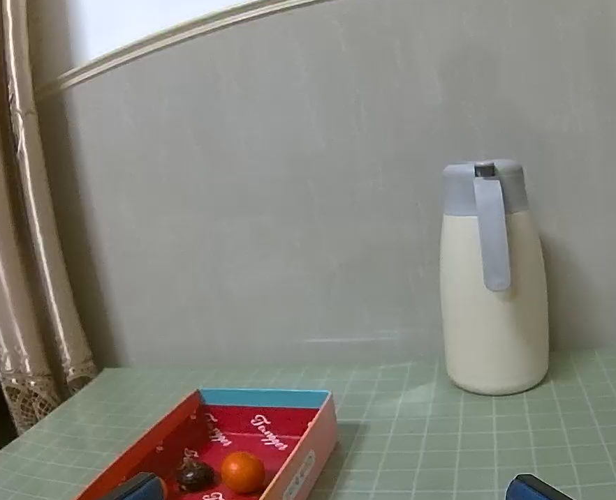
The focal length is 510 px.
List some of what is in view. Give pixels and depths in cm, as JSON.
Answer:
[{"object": "dark fruit", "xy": [193, 474], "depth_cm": 45.7}, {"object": "wall", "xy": [384, 231], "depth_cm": 72.0}]

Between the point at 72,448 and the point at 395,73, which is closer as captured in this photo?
the point at 72,448

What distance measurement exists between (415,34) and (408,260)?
0.32 metres

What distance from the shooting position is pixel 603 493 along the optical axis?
34.8 cm

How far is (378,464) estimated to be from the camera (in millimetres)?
466

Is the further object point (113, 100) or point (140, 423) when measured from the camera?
point (113, 100)

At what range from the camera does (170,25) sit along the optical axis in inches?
30.94

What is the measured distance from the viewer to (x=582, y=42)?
58.6 centimetres

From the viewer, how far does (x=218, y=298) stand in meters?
0.82

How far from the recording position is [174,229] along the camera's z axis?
2.719 ft

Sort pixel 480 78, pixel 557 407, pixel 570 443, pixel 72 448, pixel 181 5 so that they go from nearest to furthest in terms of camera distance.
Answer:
1. pixel 570 443
2. pixel 557 407
3. pixel 72 448
4. pixel 480 78
5. pixel 181 5

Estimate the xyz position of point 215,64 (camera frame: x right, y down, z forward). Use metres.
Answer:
(-0.140, -0.287, 0.757)

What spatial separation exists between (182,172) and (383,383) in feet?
1.46

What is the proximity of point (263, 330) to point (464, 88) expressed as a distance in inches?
18.24

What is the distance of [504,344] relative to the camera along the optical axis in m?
0.54

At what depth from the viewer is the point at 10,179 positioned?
0.81m

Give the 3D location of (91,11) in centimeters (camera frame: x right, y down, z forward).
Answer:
(-39.2, -45.3, 83.2)

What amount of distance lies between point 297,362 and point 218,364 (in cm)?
14.5
